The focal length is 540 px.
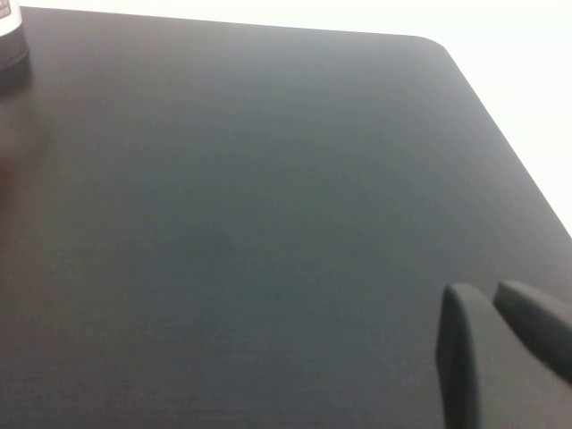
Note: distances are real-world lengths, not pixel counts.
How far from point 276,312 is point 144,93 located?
0.699ft

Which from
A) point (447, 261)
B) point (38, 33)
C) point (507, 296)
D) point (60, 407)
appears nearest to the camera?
point (507, 296)

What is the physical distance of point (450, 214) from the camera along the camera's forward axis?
1.127 feet

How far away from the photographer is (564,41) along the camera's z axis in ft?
1.68

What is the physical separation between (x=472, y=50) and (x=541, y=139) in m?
0.12

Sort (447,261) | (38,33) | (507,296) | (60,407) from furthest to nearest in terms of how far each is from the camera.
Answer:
(38,33)
(447,261)
(60,407)
(507,296)

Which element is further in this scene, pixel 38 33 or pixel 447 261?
pixel 38 33

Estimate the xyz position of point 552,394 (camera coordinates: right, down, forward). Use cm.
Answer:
(3.6, 2.3, 7.0)

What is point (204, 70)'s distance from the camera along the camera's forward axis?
43.3 cm

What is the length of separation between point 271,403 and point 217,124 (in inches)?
8.35

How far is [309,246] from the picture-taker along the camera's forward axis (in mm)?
299

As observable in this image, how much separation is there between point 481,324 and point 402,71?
0.45m

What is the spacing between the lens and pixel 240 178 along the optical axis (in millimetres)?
334

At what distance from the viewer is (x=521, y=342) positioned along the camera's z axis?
0.294ft

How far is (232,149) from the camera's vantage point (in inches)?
14.02

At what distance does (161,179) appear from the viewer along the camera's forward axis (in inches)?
12.65

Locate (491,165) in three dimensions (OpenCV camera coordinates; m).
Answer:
(0.157, -0.041, 0.401)

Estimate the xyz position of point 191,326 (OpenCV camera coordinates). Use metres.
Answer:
(-0.039, 0.048, 0.245)

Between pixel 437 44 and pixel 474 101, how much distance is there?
0.10 m

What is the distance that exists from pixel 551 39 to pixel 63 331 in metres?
0.50

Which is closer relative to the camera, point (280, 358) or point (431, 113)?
point (280, 358)

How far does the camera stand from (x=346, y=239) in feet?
1.01

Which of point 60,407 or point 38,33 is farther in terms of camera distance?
point 38,33
